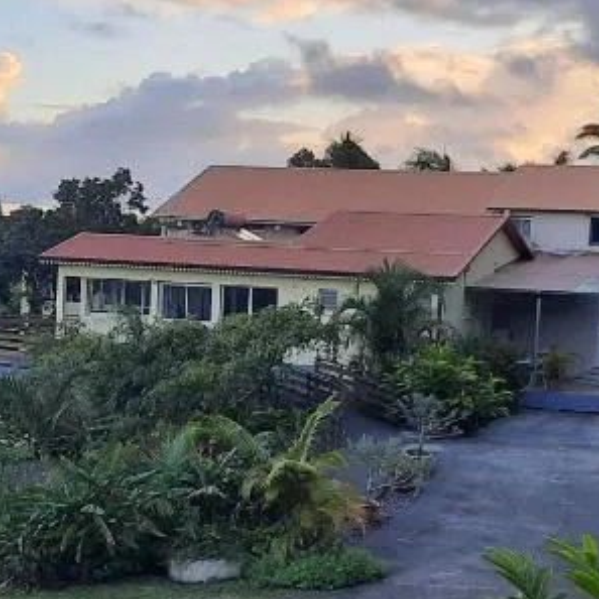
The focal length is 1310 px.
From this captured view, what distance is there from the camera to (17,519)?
14194 millimetres

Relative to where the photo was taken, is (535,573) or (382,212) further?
(382,212)

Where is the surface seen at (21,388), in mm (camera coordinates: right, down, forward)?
(-4374, 1395, 20380)

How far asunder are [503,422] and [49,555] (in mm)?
13070

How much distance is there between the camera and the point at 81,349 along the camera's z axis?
2183cm

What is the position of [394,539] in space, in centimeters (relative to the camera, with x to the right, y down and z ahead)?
(111, 282, 1536)

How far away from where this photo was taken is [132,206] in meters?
48.9

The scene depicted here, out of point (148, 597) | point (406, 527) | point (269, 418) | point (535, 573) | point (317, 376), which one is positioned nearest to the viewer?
point (535, 573)

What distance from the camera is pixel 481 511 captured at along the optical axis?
16.9m

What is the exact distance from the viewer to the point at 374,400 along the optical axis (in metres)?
24.0

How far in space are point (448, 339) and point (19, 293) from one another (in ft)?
51.6

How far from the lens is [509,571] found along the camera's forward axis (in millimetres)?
7042

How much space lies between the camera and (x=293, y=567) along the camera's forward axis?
13.6 m

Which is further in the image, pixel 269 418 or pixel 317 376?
pixel 317 376

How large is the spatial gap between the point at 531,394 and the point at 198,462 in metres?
13.9

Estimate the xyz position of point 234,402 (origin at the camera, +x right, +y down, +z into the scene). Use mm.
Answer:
(-995, 1584, 20058)

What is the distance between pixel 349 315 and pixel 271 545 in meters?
12.3

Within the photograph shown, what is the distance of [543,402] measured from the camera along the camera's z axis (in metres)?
27.6

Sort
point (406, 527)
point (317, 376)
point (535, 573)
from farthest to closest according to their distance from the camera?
point (317, 376) → point (406, 527) → point (535, 573)

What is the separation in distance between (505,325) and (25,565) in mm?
21092

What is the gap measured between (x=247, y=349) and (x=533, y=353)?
1192 centimetres

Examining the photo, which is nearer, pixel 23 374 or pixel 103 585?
pixel 103 585

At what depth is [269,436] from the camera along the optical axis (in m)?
17.2
